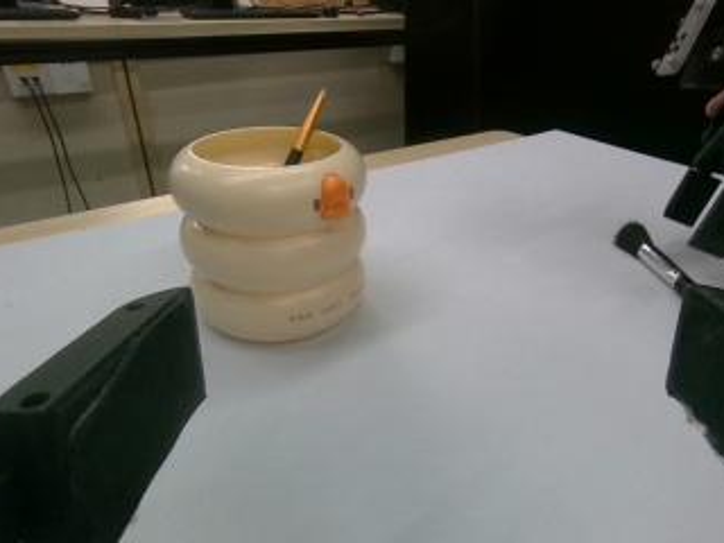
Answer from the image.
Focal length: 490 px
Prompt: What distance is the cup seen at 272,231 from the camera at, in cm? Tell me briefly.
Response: The camera sees the cup seen at 272,231 at a depth of 23.7 cm.

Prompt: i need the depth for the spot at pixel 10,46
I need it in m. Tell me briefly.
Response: The z-distance from the camera to the spot at pixel 10,46 is 0.875 m.

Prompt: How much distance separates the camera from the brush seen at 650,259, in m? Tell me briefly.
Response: The brush seen at 650,259 is at a depth of 0.347 m.

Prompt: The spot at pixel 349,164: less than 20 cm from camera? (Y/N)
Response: N

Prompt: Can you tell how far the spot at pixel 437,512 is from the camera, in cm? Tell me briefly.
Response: In camera coordinates, the spot at pixel 437,512 has a depth of 18.8 cm.

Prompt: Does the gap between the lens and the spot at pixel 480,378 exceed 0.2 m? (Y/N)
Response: Y

